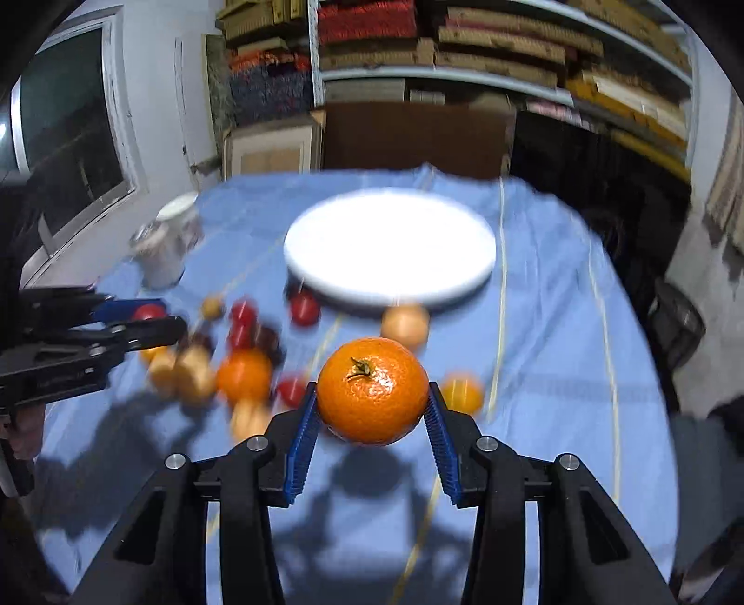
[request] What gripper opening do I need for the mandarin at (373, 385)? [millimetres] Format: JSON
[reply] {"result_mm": 43}
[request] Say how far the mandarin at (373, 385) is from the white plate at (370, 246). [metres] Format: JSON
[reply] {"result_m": 0.290}
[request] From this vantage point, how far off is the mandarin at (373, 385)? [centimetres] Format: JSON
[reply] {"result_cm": 10.0}
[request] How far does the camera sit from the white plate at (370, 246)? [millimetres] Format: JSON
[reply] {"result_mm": 365}
